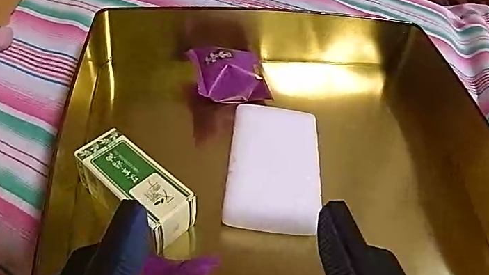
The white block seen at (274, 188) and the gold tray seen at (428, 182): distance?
0.128 metres
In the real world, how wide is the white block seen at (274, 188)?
0.056 metres
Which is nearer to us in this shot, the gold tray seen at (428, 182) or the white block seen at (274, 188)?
the white block
